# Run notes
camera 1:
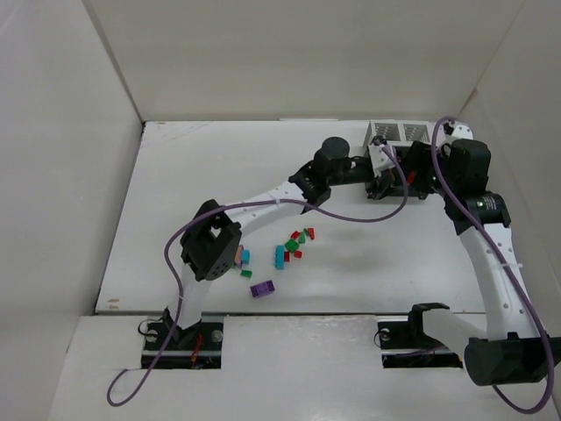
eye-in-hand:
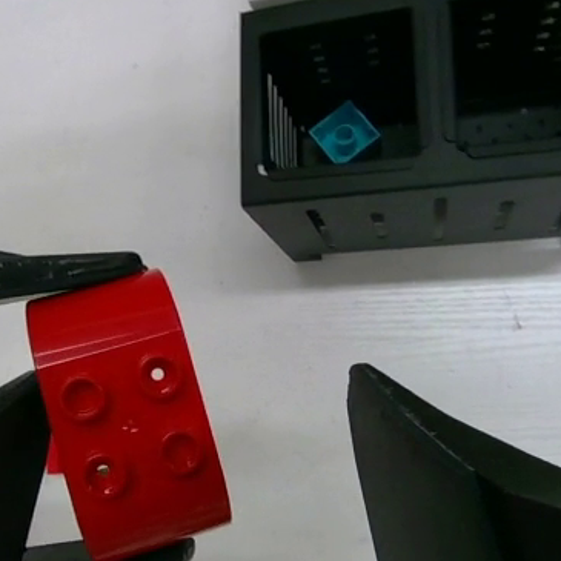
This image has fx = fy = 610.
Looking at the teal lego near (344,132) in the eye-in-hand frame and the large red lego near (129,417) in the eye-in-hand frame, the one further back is the teal lego.
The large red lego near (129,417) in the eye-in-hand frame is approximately 3.2 cm in width.
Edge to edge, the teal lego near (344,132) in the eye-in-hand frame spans 3.2 cm.
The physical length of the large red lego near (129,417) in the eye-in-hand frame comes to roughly 5.8 cm.
